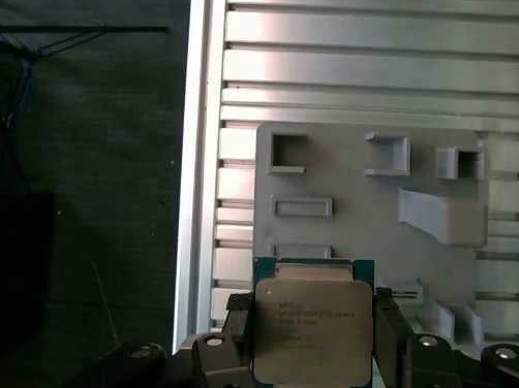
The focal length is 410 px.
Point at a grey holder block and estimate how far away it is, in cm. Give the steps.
Pixel: (456, 222)
Edge pixels: (438, 240), (446, 198)
Size in pixels = √((446 − 438)² + (240 − 198)²) = 43 px
Physical size ≈ 2.9 cm
Depth = focal length × physical size ÷ size in pixels = 410 × 2.9 ÷ 43 = 27.7 cm
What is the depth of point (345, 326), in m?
0.147
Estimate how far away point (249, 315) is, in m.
0.138
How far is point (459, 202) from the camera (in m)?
0.262
